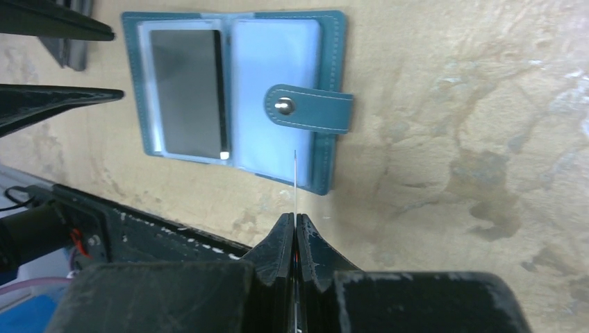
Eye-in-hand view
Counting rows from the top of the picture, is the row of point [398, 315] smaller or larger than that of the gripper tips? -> Larger.
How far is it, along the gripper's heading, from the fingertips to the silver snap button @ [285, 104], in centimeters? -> 5.0 centimeters.
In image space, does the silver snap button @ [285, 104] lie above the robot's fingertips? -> Yes.
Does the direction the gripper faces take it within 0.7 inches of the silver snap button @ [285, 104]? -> No.
